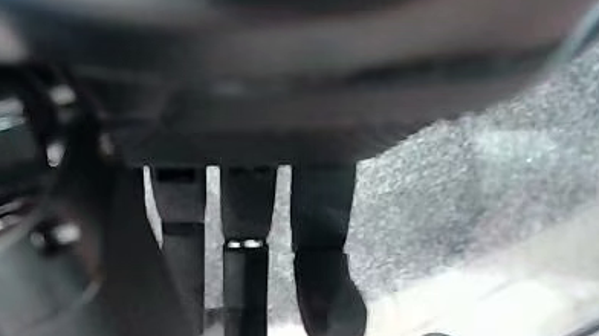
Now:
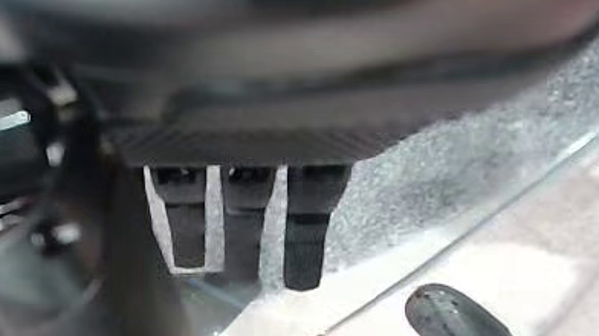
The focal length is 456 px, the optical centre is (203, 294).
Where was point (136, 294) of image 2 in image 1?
on the gripper
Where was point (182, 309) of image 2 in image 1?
on the gripper
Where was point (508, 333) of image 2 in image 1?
out of view
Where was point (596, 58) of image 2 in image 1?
out of view
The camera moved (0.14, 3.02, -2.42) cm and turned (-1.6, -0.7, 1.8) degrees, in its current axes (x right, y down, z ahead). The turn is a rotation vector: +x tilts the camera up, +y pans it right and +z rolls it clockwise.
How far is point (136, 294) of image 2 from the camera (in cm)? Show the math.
Same point in image 1: it moves with the camera, so can't triangulate
Estimated depth ≈ 5.5 cm
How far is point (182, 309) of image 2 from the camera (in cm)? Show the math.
Same point in image 1: it moves with the camera, so can't triangulate
Estimated depth ≈ 6.8 cm
